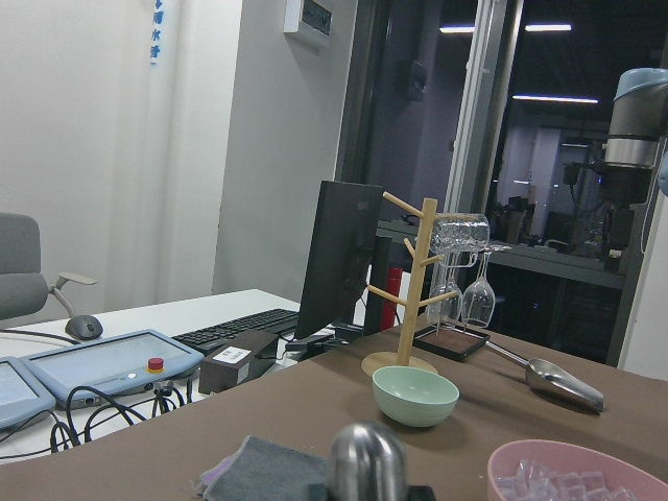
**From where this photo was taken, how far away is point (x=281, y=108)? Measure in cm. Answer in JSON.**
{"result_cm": 266}

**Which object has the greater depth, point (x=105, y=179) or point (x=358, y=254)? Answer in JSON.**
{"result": "point (x=105, y=179)"}

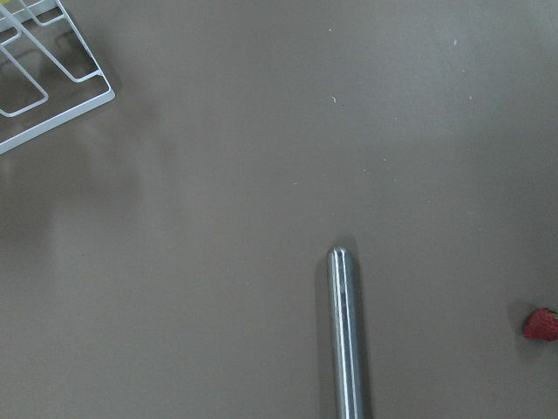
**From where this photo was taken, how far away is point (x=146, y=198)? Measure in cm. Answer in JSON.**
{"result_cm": 39}

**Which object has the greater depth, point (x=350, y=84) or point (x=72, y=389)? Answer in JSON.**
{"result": "point (x=350, y=84)"}

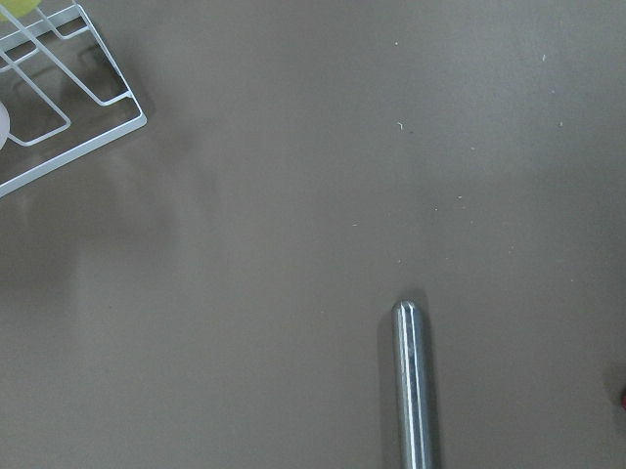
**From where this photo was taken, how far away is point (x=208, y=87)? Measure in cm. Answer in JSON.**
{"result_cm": 41}

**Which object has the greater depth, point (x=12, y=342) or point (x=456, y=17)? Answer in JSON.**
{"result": "point (x=456, y=17)"}

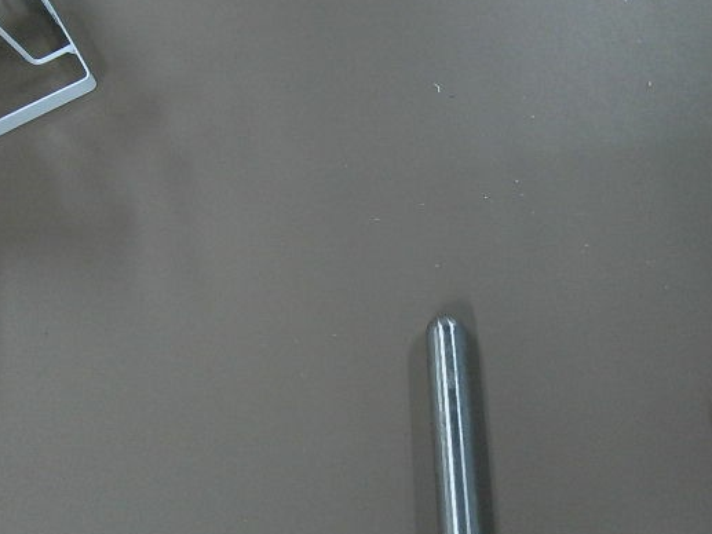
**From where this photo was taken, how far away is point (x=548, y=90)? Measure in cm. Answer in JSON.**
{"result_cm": 44}

